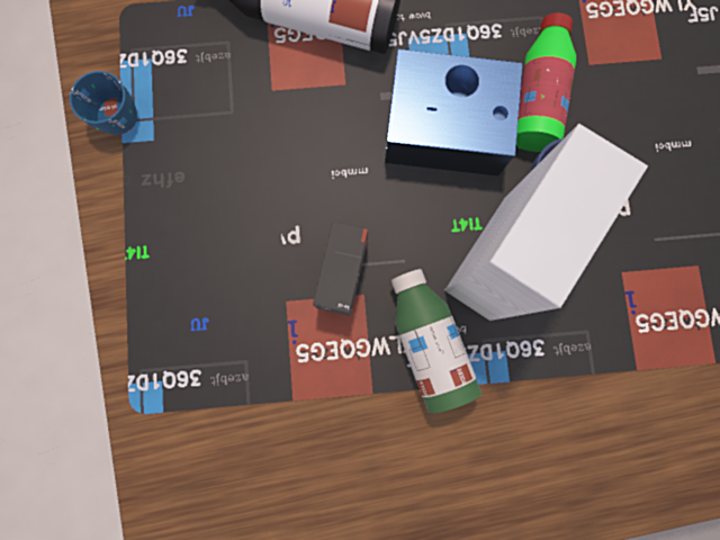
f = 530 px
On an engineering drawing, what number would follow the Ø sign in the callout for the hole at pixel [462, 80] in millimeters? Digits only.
32
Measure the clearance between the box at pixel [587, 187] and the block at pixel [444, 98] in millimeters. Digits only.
24
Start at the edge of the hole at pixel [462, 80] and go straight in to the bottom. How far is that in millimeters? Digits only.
38
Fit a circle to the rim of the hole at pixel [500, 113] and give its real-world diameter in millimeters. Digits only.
14
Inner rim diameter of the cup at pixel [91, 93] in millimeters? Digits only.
49
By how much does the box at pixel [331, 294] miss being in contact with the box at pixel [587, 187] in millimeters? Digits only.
85
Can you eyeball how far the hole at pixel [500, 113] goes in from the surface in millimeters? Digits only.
11
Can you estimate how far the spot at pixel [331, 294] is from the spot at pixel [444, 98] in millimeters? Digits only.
207
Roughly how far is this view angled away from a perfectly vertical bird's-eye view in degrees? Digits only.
8
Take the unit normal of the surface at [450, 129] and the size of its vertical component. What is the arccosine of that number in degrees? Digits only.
0
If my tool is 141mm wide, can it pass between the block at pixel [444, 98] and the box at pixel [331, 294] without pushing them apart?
no
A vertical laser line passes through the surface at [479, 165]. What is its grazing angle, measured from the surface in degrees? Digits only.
0
